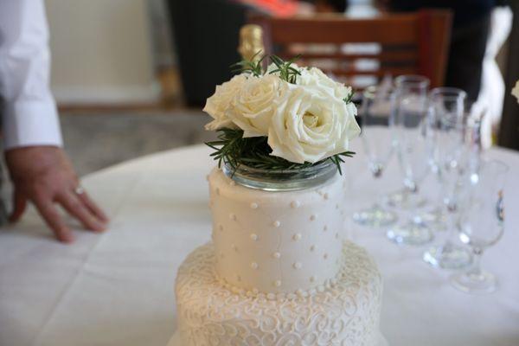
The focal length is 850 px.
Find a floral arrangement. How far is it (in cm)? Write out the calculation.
Pixel: (281, 117)
Edge pixels: (203, 110), (355, 120)
Size in the image = √((355 - 203)² + (120 - 110)²) = 152 px
Actual size ≈ 14.6 cm
Depth = focal length × actual size / size in the image = 850 × 14.6 / 152 = 81.6 cm
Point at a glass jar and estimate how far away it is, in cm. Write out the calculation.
Pixel: (282, 176)
Edge pixels: (227, 176), (334, 176)
Size in the image = 334 - 227 = 107 px
Actual size ≈ 10.6 cm
Depth = focal length × actual size / size in the image = 850 × 10.6 / 107 = 84.2 cm
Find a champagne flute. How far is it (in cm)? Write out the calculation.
Pixel: (449, 170)
Edge pixels: (449, 87), (449, 267)
Size in the image = 267 - 87 = 180 px
Actual size ≈ 24.7 cm
Depth = focal length × actual size / size in the image = 850 × 24.7 / 180 = 116.6 cm
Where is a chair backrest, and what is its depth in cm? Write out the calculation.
Pixel: (363, 44)
Edge pixels: (265, 39), (446, 48)
Size in the image = √((446 - 265)² + (48 - 39)²) = 181 px
Actual size ≈ 37.7 cm
Depth = focal length × actual size / size in the image = 850 × 37.7 / 181 = 177.0 cm
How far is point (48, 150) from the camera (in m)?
1.261
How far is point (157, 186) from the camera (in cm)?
136.4
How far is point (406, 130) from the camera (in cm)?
118.7
